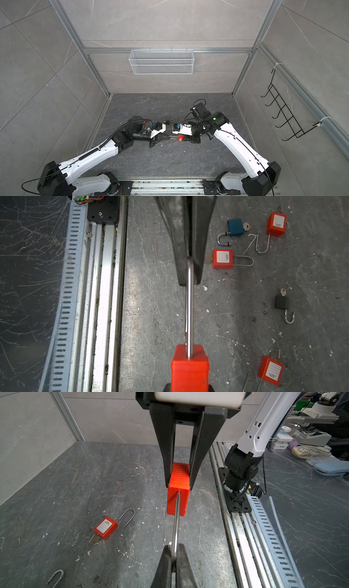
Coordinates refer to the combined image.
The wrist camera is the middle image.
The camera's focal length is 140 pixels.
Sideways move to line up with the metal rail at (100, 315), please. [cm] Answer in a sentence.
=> The off-center distance of the metal rail at (100, 315) from the gripper centerline is 19.4 centimetres left.
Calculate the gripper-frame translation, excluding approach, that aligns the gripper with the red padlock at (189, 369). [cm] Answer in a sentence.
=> To aim the arm at the red padlock at (189, 369), jog it 0.2 centimetres right and 2.8 centimetres up.
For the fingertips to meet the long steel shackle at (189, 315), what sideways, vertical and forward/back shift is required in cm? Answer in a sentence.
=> The arm brings its fingertips to the long steel shackle at (189, 315) by translating the gripper 0.1 centimetres right, 4.8 centimetres up and 1.2 centimetres forward.
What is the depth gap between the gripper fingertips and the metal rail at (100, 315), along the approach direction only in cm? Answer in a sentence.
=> Along the gripper's pointing direction, the metal rail at (100, 315) lies ahead of the fingertips by 22.1 centimetres.
